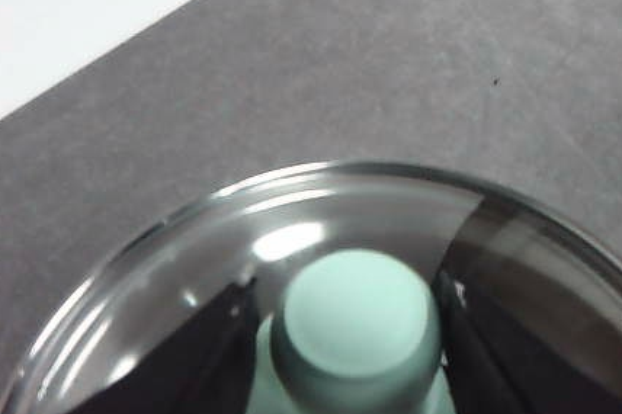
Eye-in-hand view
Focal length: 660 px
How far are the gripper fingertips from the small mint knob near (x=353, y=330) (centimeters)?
1.0 centimeters
